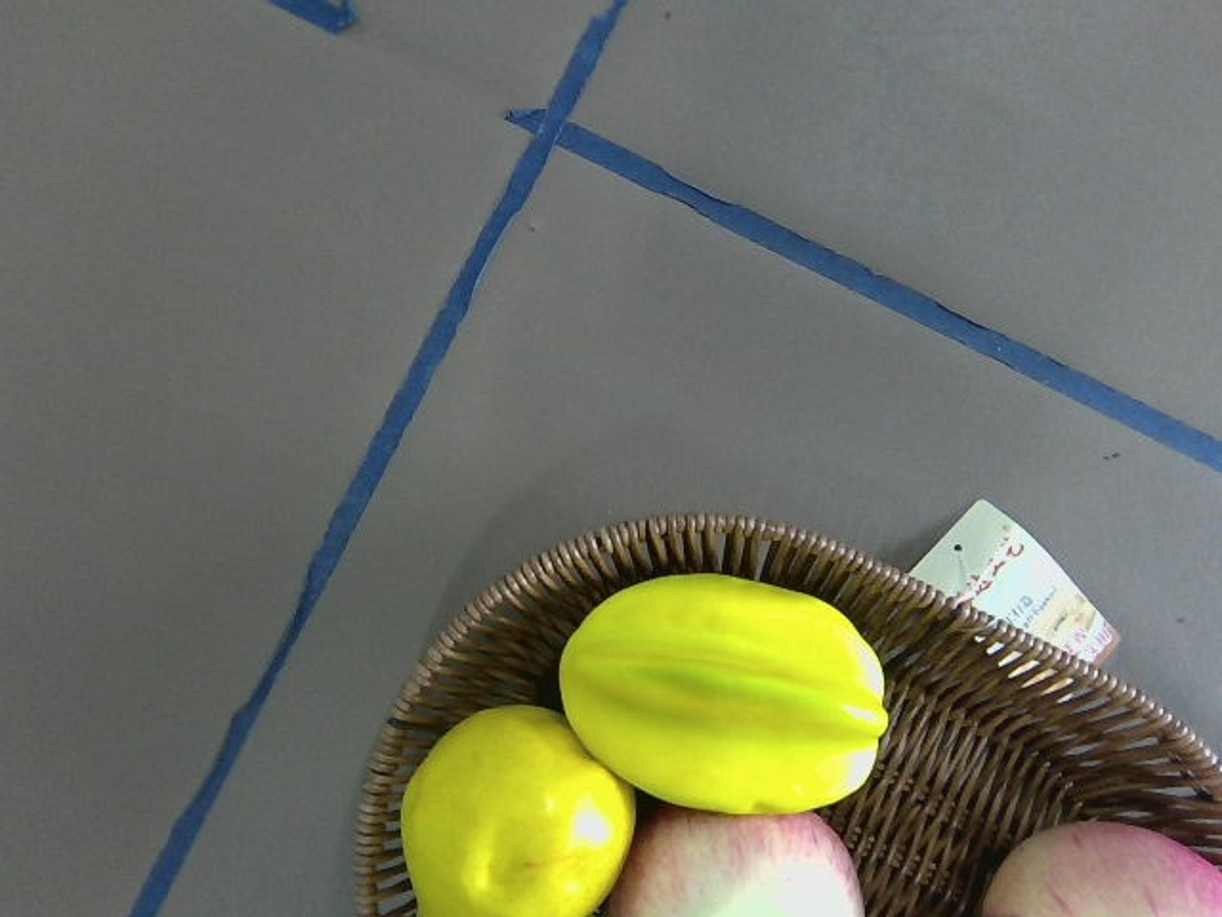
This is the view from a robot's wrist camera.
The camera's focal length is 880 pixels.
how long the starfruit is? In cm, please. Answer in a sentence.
That's around 10.1 cm.
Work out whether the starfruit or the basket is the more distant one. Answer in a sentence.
The basket is further.
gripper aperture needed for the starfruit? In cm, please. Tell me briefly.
About 7.1 cm.
